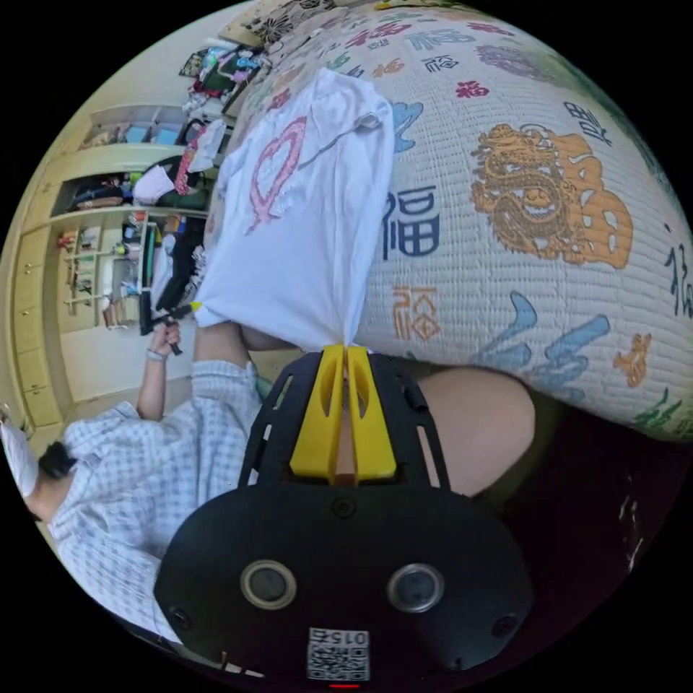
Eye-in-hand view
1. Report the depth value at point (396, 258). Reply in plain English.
I'd estimate 22.4 centimetres.
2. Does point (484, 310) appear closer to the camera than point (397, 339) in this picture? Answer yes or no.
yes
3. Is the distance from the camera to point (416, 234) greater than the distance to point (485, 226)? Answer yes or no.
yes
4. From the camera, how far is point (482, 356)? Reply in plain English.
Somewhere near 18.7 centimetres.
